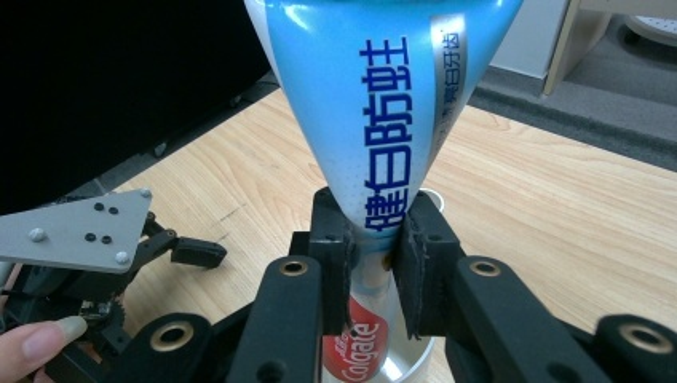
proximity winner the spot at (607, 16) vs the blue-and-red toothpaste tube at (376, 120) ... blue-and-red toothpaste tube at (376, 120)
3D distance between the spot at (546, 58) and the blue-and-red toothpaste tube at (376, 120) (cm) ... 142
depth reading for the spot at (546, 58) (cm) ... 120
